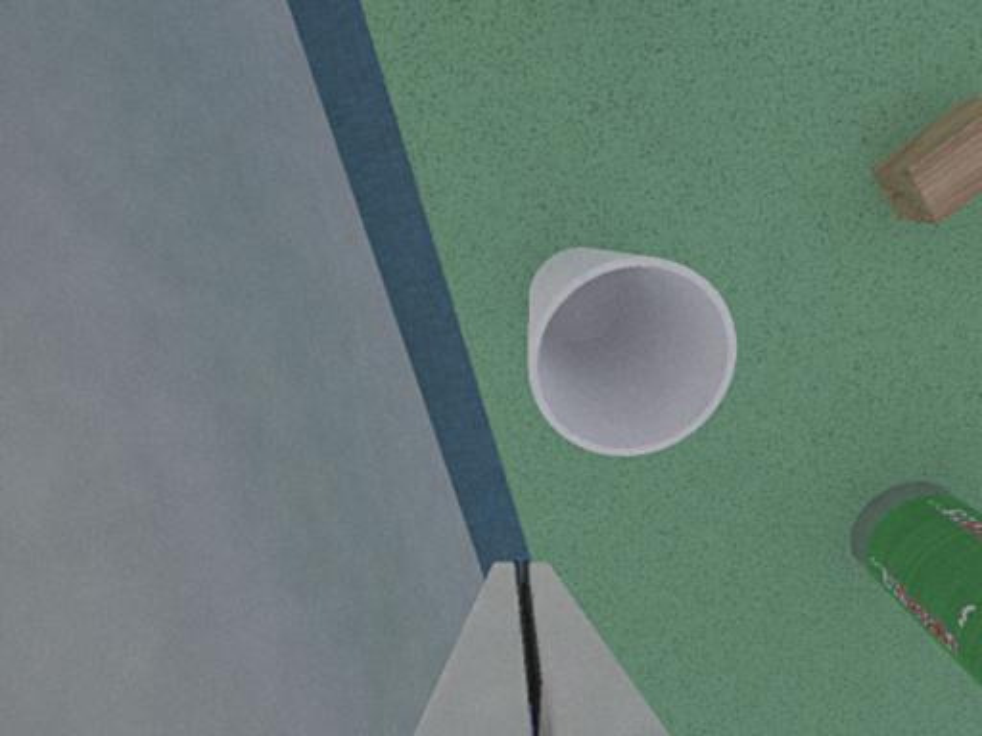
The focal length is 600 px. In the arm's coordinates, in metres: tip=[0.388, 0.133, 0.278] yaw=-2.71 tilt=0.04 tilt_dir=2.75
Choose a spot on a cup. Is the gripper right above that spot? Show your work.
Cup: at (626, 349)
Spot straight below the gripper: (487, 331)
Offset right in the image ~ 0.067 m
Offset up in the image ~ 0.001 m
Image right, in the arm's axes = (cos(yaw), sin(yaw)) = (cos(-2.71), sin(-2.71)) = (-0.908, -0.418)
Image up, in the arm's axes = (-sin(yaw), cos(yaw)) = (0.418, -0.908)
Move = offset right * image right + offset up * image up = 0.067 * (-0.908, -0.418) + 0.001 * (0.418, -0.908) = (-0.060, -0.029) m
Target = tip + move = (0.388, 0.133) + (-0.060, -0.029) = (0.328, 0.104) m
Length of the move = sqrt((-0.060)**2 + (-0.029)**2) = 0.067 m
Lined up (within 0.02 m)? 0.067 >= 0.02, so no
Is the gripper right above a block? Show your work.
Block: at (936, 167)
Spot straight below the gripper: (487, 331)
Offset right in the image ~ 0.206 m
Offset up in the image ~ 0.090 m
Image right, in the arm's axes = (cos(yaw), sin(yaw)) = (cos(-2.71), sin(-2.71)) = (-0.908, -0.418)
Image up, in the arm's axes = (-sin(yaw), cos(yaw)) = (0.418, -0.908)
Move = offset right * image right + offset up * image up = 0.206 * (-0.908, -0.418) + 0.090 * (0.418, -0.908) = (-0.149, -0.168) m
Target = tip + move = (0.388, 0.133) + (-0.149, -0.168) = (0.239, -0.035) m
Length of the move = sqrt((-0.149)**2 + (-0.168)**2) = 0.225 m
Lined up (within 0.02 m)? 0.225 >= 0.02, so no
